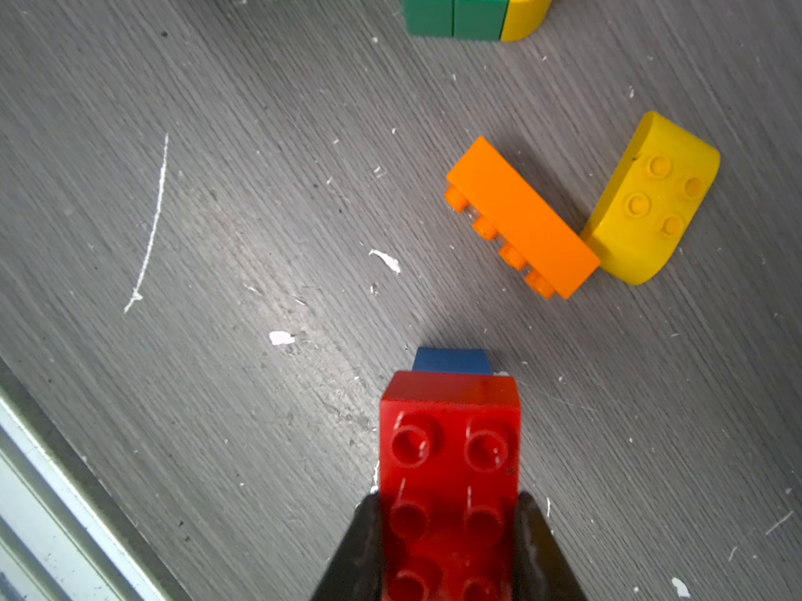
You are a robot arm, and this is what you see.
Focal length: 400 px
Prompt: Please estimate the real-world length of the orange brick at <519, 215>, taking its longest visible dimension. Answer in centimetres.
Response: 6.2 centimetres

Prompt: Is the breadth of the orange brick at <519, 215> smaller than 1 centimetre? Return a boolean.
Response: false

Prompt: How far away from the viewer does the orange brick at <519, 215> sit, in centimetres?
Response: 14.5 centimetres

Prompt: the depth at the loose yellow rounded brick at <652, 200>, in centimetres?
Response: 15.5 centimetres

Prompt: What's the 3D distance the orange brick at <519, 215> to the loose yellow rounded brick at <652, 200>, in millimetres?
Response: 55 millimetres

